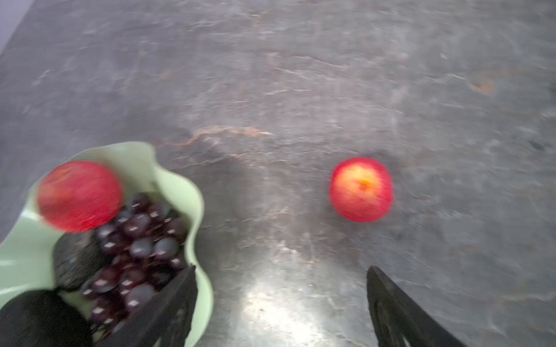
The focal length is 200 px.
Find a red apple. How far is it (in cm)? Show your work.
Pixel: (362, 195)
Edges: (361, 157), (361, 221)
Size in pixels = 221 - 157 = 64 px
Actual size ~ 4.9 cm
Distance from the camera = focal length * actual size / size in pixels = 200 * 4.9 / 64 = 15.3 cm
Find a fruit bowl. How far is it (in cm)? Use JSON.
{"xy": [130, 158], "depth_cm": 19.2}
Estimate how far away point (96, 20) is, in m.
0.347
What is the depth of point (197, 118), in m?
0.253
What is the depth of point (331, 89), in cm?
22.4
